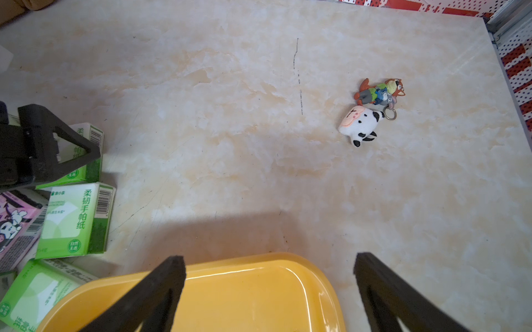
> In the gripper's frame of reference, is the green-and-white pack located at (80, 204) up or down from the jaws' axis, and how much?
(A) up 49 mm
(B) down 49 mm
B
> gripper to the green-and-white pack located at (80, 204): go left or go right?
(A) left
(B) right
A
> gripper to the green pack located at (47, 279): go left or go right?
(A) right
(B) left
B
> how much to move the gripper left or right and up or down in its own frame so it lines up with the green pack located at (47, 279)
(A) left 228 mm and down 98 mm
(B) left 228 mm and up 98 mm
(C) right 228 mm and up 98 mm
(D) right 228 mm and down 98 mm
A
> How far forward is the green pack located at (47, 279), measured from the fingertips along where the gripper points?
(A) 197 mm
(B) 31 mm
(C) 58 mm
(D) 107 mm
C
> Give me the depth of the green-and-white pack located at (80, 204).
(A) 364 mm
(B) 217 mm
B
